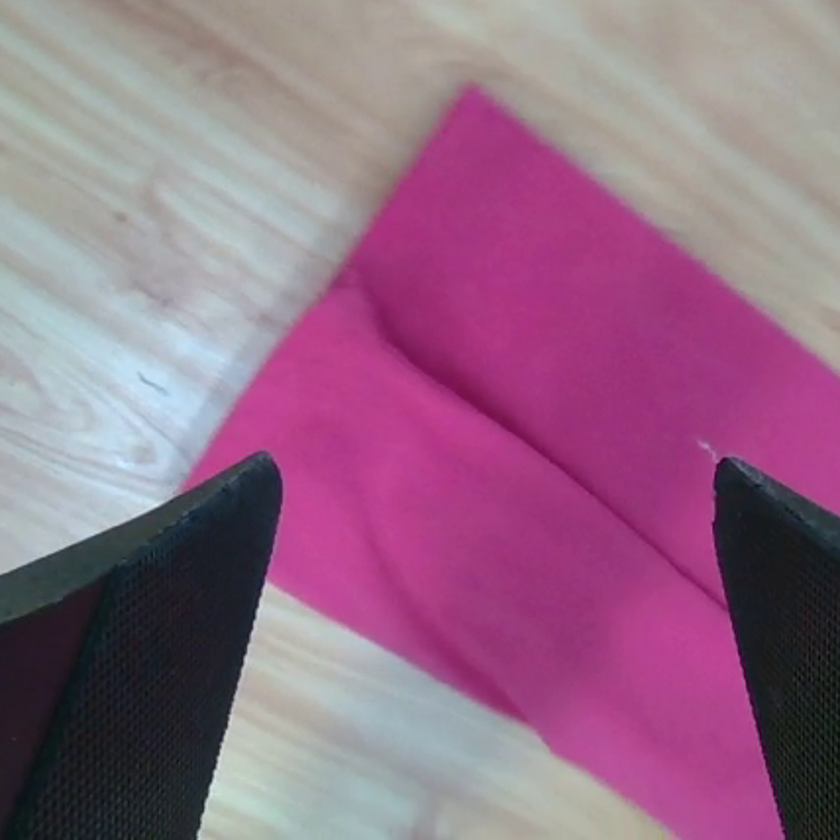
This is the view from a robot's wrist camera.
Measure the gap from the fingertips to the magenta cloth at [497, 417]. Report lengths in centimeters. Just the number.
15.3
